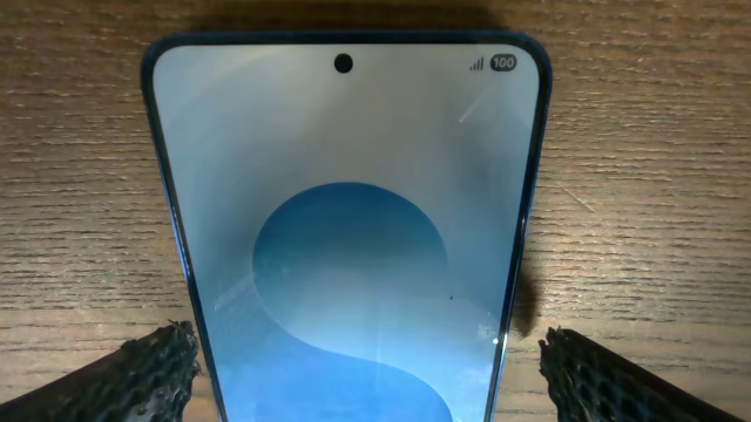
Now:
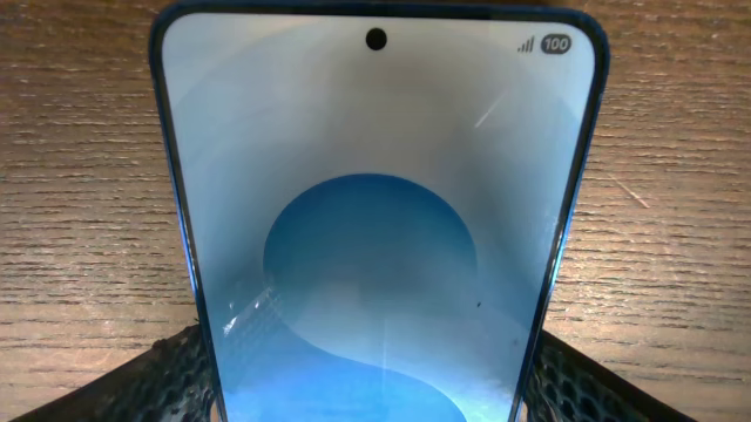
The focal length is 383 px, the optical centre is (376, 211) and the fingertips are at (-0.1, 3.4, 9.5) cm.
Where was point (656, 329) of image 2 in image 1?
[608, 322]
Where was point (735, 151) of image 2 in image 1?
[666, 160]
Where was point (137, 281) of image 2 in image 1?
[128, 287]
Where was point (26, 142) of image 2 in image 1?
[22, 160]
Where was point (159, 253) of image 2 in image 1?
[147, 260]
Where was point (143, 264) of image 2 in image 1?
[133, 270]
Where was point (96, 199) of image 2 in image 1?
[88, 212]
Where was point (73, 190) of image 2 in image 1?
[66, 203]
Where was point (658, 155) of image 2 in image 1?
[600, 164]
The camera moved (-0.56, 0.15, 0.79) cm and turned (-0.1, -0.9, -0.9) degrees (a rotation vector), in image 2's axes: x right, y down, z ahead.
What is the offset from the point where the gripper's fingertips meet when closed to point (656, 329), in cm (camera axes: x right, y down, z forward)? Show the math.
Same point in image 1: (608, 322)
Lens distortion: small
Corrected for the turn = (608, 322) rotated by (0.1, 0.9, 0.9) degrees = (614, 326)
Shift in x = 614 - 656 = -42 px
Pixels from centre = 614 - 376 = 238 px
Depth = (focal length · move right - pixels from centre · move ahead) / shift = (383 · (-0.56) - 238 · 0.79) / (-42) = (-214.48 - 188.02) / (-42) = -402.5 / (-42) = 9.6 cm
Right of the camera = (x - centre x) · depth / focal length = (656 - 376) · 9.6 / 383 = 7.0 cm
Down from the camera = (y - centre y) · depth / focal length = (329 - 211) · 9.6 / 383 = 3.0 cm
From the fingertips = (right, down, depth) - fingertips = (7.0, 3.0, 9.6) - (-0.1, 3.4, 9.5) = (7.1, -0.4, 0.1) cm
Would closing now pinch that exact spot? no
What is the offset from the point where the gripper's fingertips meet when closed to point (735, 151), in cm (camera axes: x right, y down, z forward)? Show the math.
Same point in image 1: (666, 160)
Lens distortion: small
Corrected for the turn = (666, 160) rotated by (0.1, 0.9, 0.9) degrees = (676, 163)
Shift in x = 676 - 735 = -59 px
Pixels from centre = 676 - 376 = 300 px
Depth = (focal length · move right - pixels from centre · move ahead) / shift = (383 · (-0.56) - 300 · 0.79) / (-59) = (-214.48 - 237) / (-59) = -451.48 / (-59) = 7.7 cm
Right of the camera = (x - centre x) · depth / focal length = (735 - 376) · 7.7 / 383 = 7.2 cm
Down from the camera = (y - centre y) · depth / focal length = (151 - 211) · 7.7 / 383 = -1.2 cm
From the fingertips = (right, down, depth) - fingertips = (7.2, -1.2, 7.7) - (-0.1, 3.4, 9.5) = (7.3, -4.6, -1.8) cm
Would closing now pinch that exact spot? no
